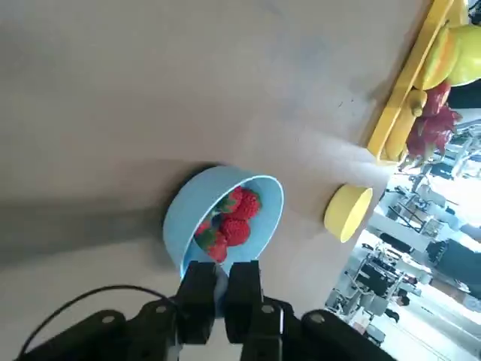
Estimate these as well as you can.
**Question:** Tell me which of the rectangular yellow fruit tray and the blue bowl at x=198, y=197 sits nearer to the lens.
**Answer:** the blue bowl

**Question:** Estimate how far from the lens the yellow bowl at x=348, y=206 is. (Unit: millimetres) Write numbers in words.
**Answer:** five hundred sixteen millimetres

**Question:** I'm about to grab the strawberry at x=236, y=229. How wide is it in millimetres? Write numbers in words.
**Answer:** twenty-five millimetres

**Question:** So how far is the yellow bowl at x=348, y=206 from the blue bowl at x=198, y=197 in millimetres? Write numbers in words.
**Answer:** three hundred seventy-three millimetres

